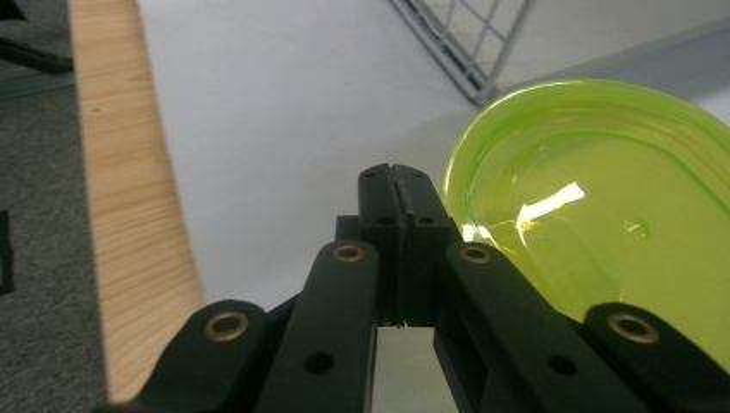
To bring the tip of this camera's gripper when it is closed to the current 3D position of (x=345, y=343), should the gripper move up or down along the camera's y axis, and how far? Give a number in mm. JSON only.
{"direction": "down", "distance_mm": 18}

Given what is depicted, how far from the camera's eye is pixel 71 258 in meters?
0.809

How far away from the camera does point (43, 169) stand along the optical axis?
901mm

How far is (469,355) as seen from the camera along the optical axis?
0.237ft

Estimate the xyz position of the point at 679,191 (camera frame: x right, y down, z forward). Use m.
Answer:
(0.120, -0.006, 0.141)

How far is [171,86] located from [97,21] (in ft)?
0.246

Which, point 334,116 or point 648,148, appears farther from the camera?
point 334,116

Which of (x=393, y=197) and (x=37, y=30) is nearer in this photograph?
(x=393, y=197)

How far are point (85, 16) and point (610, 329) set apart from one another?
278mm

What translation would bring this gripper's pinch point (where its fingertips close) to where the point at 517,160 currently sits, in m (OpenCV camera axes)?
(0.048, -0.019, 0.030)

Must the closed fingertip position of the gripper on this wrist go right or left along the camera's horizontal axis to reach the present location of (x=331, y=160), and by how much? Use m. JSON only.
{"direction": "left", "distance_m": 0.025}

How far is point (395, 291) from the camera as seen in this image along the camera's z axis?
0.085 meters

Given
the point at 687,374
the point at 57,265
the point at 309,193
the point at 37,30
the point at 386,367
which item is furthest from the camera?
the point at 37,30

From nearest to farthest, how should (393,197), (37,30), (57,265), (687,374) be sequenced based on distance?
(687,374)
(393,197)
(57,265)
(37,30)

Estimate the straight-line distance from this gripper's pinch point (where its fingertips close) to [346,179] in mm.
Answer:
57

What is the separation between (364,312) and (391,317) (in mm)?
27

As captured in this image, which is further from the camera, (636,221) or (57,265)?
(57,265)

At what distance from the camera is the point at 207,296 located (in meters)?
0.139

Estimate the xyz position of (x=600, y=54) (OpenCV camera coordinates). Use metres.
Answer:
(0.127, -0.083, 0.200)

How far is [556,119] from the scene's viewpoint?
142mm

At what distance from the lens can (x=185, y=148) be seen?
0.166 metres

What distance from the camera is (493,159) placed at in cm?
13.8

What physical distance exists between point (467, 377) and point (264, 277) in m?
0.092

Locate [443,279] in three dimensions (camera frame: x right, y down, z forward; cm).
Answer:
(1.6, 1.5, 7.8)

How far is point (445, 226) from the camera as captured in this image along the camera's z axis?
0.084 m

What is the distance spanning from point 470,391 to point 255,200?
0.115 meters

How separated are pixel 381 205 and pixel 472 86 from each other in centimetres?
13.1
